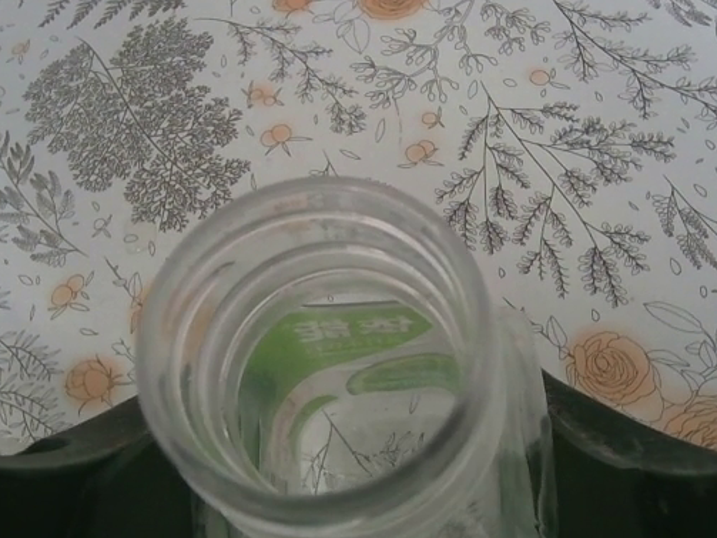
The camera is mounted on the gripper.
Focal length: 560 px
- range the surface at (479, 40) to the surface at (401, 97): 5.1 cm.
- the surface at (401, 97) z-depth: 26.6 cm.
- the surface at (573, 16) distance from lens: 27.2 cm.
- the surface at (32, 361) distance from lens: 23.5 cm.
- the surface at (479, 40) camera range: 27.4 cm.
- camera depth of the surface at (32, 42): 33.3 cm.
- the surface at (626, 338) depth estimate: 19.8 cm.
